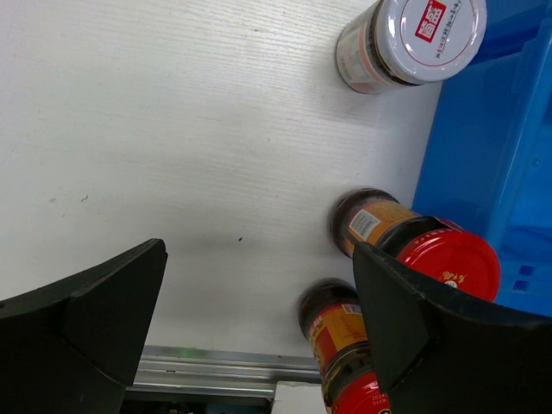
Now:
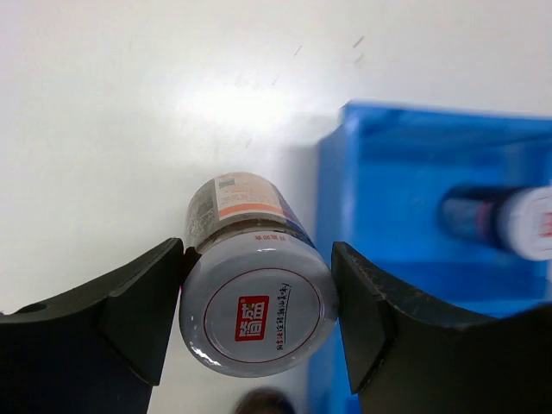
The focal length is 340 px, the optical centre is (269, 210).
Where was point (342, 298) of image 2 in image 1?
on the gripper
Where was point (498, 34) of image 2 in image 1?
out of view
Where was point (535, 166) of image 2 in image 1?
out of view
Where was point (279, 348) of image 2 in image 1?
moved
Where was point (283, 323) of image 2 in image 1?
moved
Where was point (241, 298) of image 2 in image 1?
moved
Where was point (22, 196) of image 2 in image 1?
out of view
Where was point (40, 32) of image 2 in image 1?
out of view
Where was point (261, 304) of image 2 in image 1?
moved
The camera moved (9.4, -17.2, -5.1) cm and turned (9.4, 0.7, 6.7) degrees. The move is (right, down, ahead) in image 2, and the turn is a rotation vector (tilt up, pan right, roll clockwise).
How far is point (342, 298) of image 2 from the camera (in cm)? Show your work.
Same point in image 1: it moves with the camera, so can't triangulate
Estimated depth ~ 12.3 cm
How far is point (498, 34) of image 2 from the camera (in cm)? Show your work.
Same point in image 1: out of view, so can't triangulate
Estimated depth ~ 36.4 cm
